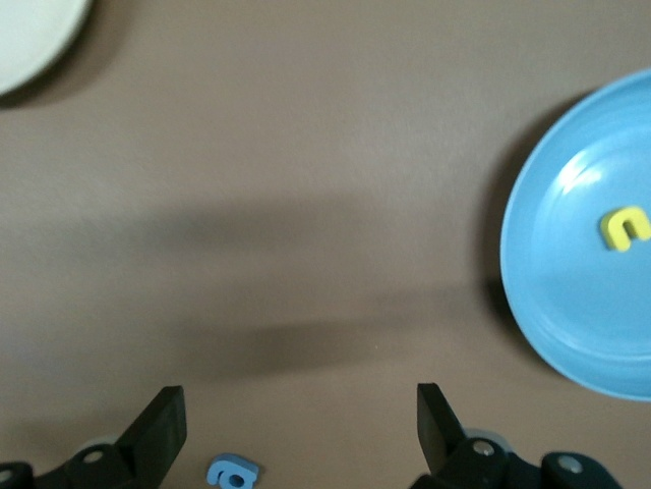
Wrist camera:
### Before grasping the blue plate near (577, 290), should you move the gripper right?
Yes

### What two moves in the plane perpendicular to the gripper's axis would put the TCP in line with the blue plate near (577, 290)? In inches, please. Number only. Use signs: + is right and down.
(6.8, -0.8)

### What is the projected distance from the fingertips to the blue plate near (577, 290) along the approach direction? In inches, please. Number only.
3.6

